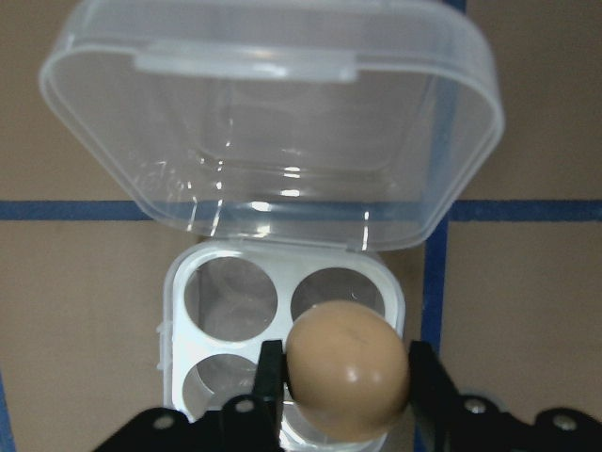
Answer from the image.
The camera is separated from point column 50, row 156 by 210 millimetres.
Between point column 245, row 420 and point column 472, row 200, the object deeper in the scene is point column 472, row 200.
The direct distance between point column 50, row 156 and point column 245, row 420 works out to 171 millimetres.
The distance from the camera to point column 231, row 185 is 205 millimetres.
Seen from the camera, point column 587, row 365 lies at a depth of 215 millimetres.
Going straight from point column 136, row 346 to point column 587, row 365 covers 229 millimetres.
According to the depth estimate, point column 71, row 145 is 208 millimetres from the camera.
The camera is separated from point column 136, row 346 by 231 millimetres.
